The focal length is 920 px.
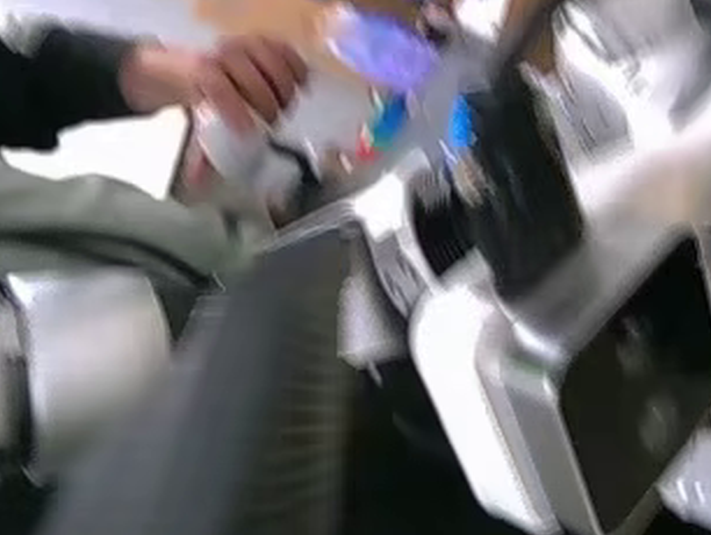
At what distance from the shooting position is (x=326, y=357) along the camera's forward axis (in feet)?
0.273

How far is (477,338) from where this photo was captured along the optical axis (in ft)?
0.446

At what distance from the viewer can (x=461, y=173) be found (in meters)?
0.141

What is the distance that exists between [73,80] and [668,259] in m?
0.861

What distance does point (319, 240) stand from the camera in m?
0.103

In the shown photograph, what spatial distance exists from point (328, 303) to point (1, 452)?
250 mm

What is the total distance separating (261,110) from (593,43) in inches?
23.54

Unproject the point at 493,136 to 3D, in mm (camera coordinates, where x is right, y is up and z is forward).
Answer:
(20, 19, 133)

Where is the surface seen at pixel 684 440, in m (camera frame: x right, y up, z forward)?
(0.053, -0.028, 0.146)

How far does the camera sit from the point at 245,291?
9.1 cm

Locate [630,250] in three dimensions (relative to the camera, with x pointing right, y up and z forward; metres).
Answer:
(0.043, 0.003, 0.138)

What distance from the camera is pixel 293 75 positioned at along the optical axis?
790 millimetres

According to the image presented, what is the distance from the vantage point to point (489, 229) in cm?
13.7

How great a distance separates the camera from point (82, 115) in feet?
3.028

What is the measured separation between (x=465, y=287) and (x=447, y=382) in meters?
0.015

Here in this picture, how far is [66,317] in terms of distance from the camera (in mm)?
321
